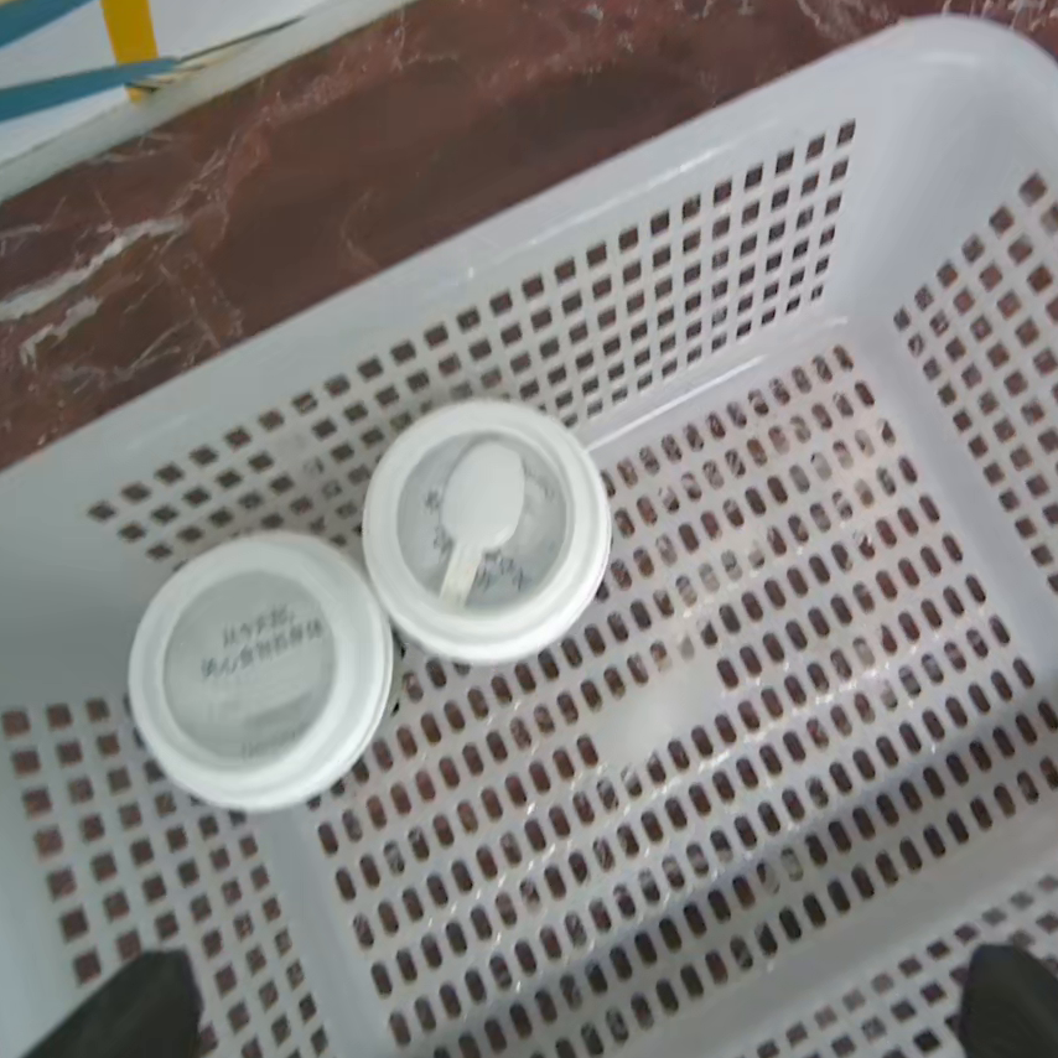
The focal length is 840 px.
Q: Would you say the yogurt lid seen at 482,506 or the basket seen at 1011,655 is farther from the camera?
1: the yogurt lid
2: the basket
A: 2
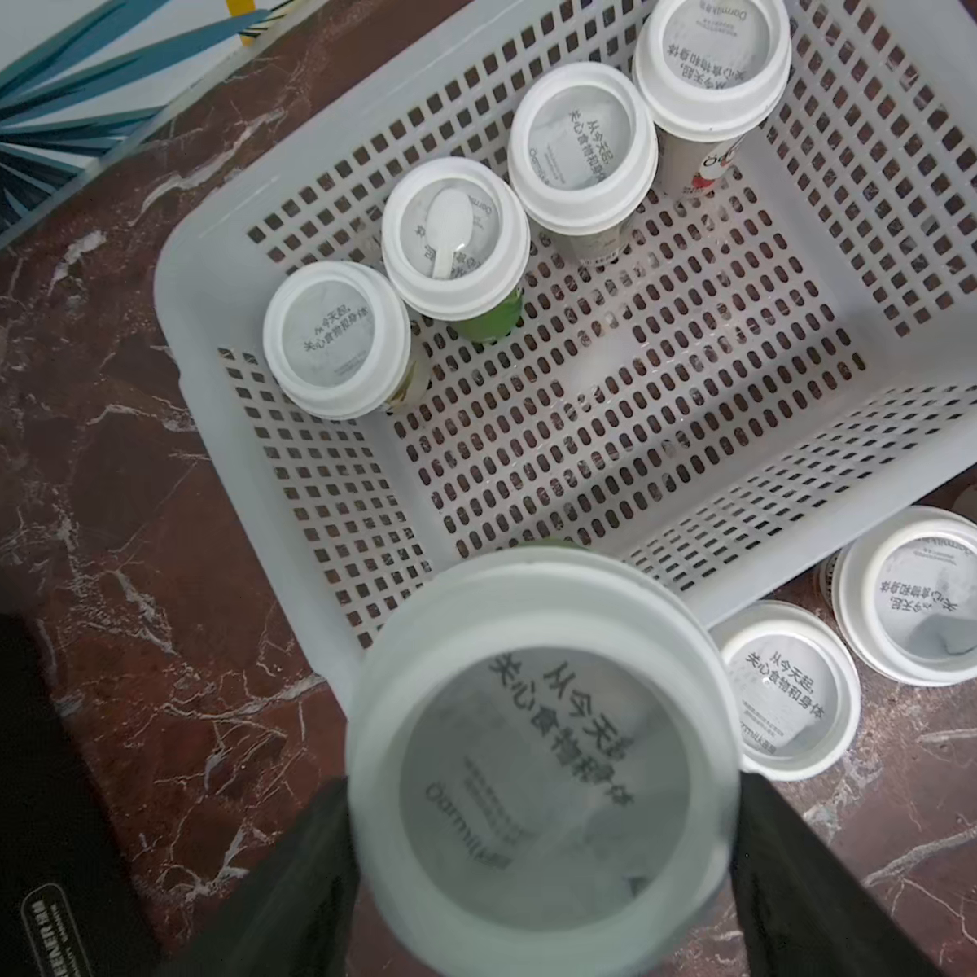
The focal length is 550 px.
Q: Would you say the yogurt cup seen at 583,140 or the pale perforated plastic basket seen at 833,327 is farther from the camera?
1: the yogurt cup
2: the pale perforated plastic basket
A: 2
